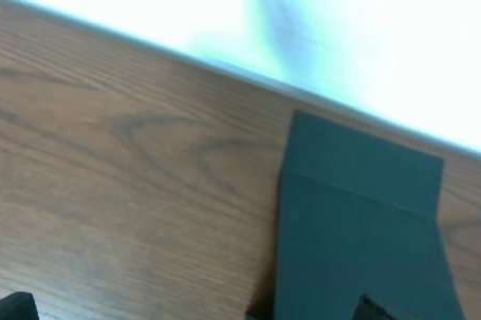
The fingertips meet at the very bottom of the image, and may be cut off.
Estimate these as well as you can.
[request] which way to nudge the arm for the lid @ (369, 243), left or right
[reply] right
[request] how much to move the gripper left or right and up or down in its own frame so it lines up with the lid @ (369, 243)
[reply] right by 0.188 meters, then down by 0.138 meters
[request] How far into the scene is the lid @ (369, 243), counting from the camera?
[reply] about 0.362 meters
